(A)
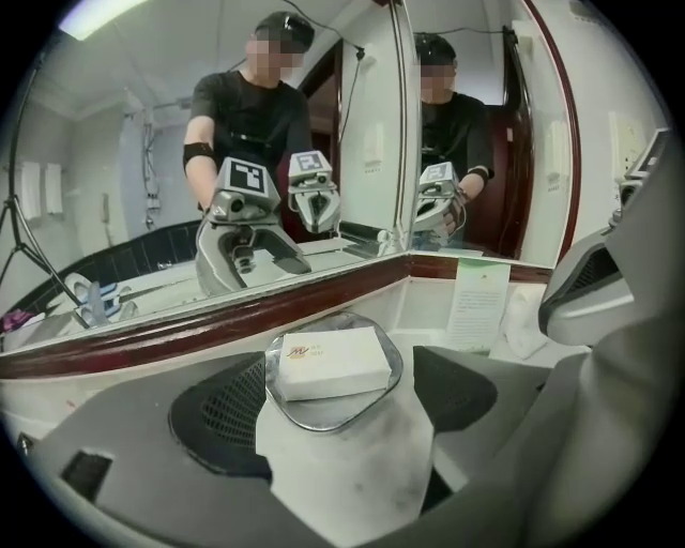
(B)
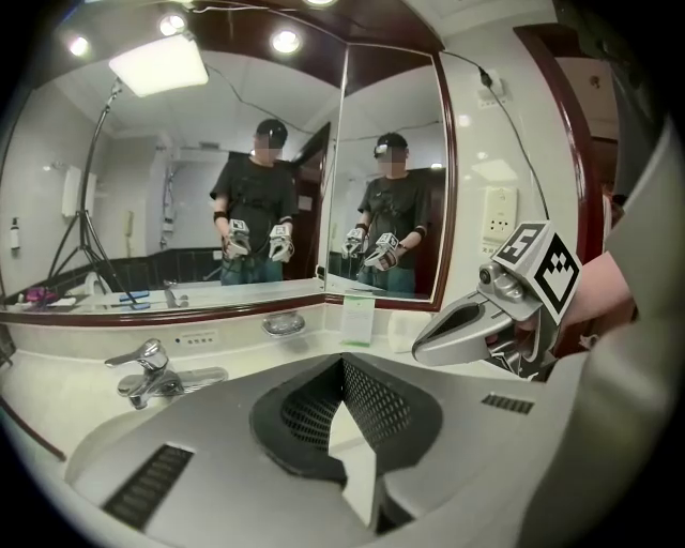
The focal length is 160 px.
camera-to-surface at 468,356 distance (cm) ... 11
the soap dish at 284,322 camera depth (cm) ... 40
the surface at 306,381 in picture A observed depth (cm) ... 8
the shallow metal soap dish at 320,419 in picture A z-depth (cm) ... 8
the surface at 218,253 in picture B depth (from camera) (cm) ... 198
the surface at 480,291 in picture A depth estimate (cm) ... 18
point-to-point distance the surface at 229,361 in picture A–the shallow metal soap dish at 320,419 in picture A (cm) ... 7
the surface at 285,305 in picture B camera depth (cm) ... 43
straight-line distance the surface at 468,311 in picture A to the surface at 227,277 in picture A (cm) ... 30
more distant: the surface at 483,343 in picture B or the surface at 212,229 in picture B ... surface at 212,229 in picture B
